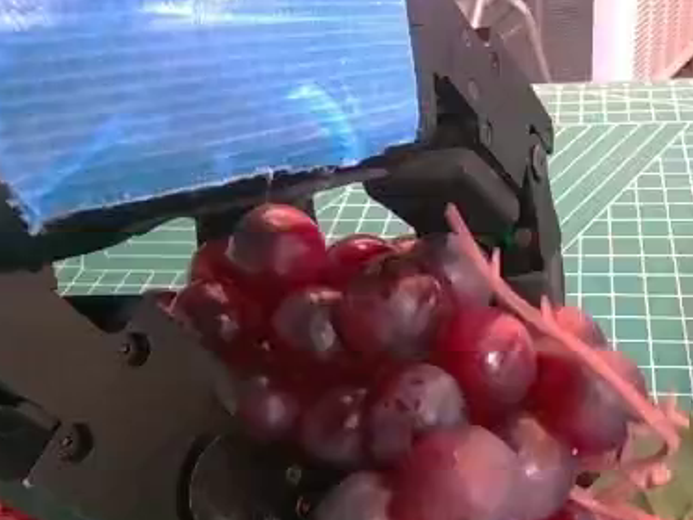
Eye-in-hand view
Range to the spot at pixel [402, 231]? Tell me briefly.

Approximately 25.7 centimeters.

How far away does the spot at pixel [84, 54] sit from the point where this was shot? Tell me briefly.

Roughly 6.0 centimeters from the viewpoint.

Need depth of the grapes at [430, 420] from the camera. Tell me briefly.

Roughly 10.4 centimeters.

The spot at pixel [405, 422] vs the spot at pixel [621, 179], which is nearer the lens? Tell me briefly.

Closer: the spot at pixel [405, 422]

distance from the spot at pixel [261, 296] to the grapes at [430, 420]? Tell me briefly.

Somewhere around 3.8 centimeters.

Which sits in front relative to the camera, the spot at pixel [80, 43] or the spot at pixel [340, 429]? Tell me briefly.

The spot at pixel [80, 43] is closer to the camera.

